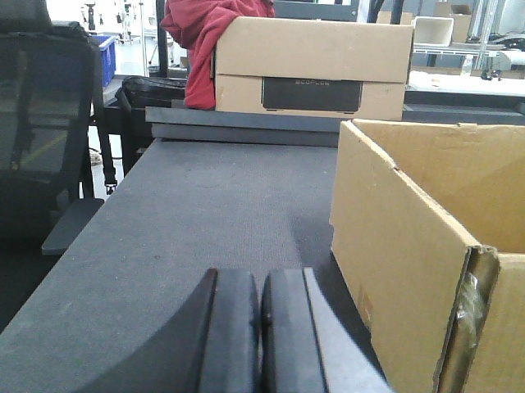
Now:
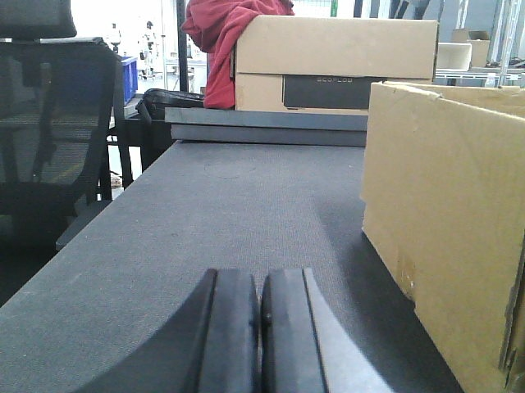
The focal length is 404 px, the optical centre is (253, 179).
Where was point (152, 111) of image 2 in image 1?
[132, 99]
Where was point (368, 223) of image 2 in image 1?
[336, 247]
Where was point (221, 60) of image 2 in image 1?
[201, 61]
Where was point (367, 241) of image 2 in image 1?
[334, 263]
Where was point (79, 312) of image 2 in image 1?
[72, 346]
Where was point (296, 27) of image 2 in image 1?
[276, 30]
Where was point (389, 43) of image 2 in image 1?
[366, 48]
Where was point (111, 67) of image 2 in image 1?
[90, 60]
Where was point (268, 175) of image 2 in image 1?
[247, 183]
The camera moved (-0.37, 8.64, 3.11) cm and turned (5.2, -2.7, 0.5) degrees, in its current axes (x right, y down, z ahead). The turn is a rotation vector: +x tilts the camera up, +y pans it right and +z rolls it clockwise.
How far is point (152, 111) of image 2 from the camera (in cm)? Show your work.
Same point in image 1: (132, 99)
Lens distortion: small
With the camera's turn undone = (132, 99) rotated by (-5.2, 2.7, -0.5) degrees = (153, 138)
Shift in y = 138 - 111 = 27 px
Pixels from centre = 138 - 179 = -41 px
Depth = (focal length · move down - pixels from centre · move ahead) / shift = (404 · 8.64 - (-41) · 3.11) / 27 = (3490.56 - (-127.51)) / 27 = 3618.07 / 27 = 134.0 cm
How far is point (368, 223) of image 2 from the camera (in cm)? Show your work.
Same point in image 1: (336, 247)
Lens distortion: small
With the camera's turn undone = (336, 247) rotated by (-5.2, 2.7, -0.5) degrees = (359, 286)
Shift in y = 286 - 223 = 63 px
Pixels from centre = 286 - 179 = 107 px
Depth = (focal length · move down - pixels from centre · move ahead) / shift = (404 · 8.64 - 107 · 3.11) / 63 = (3490.56 - 332.77) / 63 = 3157.79 / 63 = 50.1 cm
